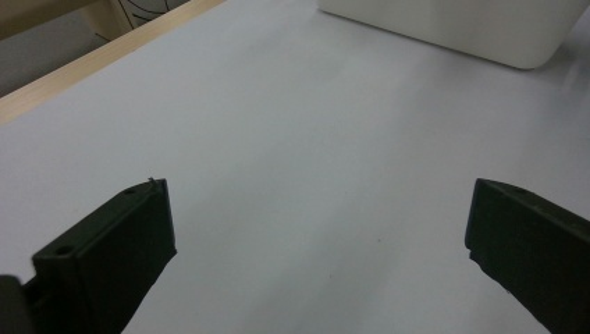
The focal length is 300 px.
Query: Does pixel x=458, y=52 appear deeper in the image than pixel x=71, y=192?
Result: Yes
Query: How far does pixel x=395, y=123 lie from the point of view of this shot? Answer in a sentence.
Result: In this image, the depth of pixel x=395, y=123 is roughly 26.2 centimeters.
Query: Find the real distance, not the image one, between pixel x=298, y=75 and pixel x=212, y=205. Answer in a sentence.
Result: The distance from pixel x=298, y=75 to pixel x=212, y=205 is 16.7 centimeters.
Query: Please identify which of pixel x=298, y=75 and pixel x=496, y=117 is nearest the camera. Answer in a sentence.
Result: Checking pixel x=298, y=75 against pixel x=496, y=117, the one with less depth is pixel x=496, y=117.
